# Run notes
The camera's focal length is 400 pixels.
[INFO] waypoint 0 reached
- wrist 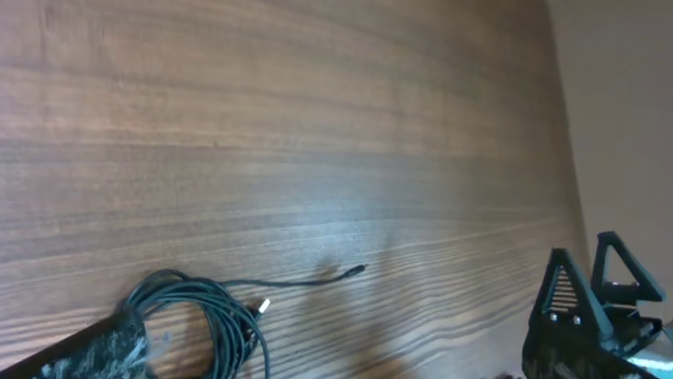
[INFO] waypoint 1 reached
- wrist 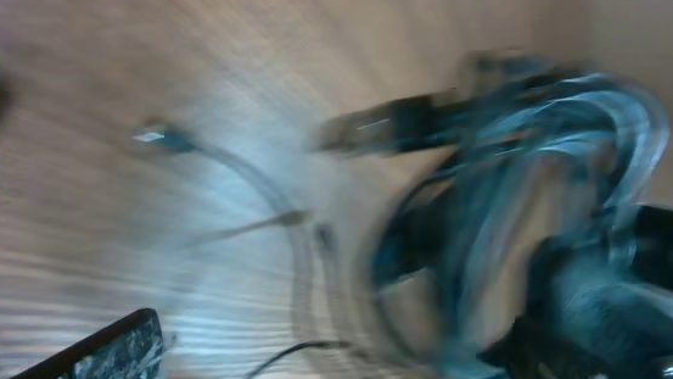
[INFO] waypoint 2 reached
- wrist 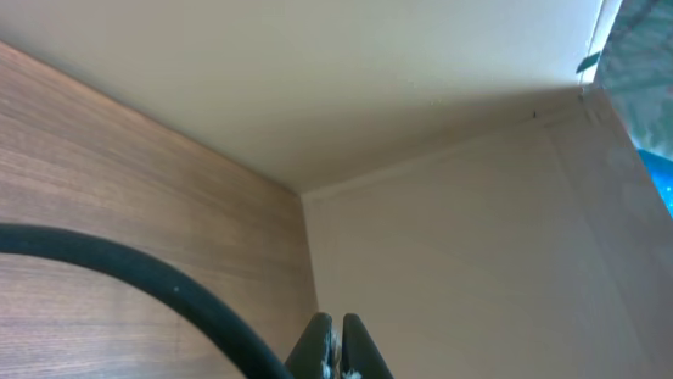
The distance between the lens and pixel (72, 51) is 52 cm.
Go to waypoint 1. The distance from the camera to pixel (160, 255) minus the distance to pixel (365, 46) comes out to -5 cm.
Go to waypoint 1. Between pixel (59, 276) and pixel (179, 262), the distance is 7 cm.
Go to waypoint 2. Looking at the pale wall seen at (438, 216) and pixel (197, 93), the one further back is the pale wall seen at (438, 216).
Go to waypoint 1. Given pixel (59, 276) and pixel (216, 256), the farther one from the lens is pixel (216, 256).
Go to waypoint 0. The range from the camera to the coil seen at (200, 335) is 33 cm.
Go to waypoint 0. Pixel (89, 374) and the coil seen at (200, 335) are 27 cm apart.
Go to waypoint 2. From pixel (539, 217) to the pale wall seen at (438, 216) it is 21 cm.
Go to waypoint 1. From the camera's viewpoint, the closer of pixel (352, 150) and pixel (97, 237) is pixel (97, 237).
